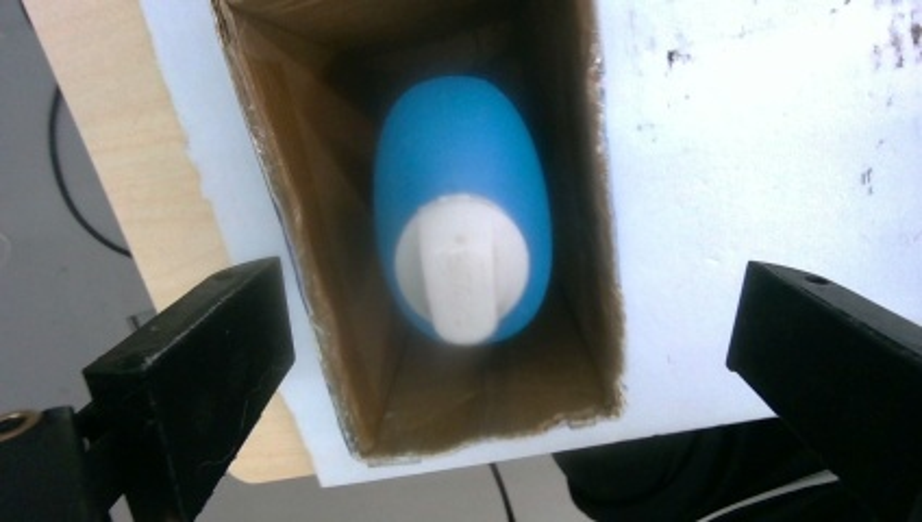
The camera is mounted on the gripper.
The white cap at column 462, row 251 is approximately three centimetres in width.
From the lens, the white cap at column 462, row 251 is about eleven centimetres away.
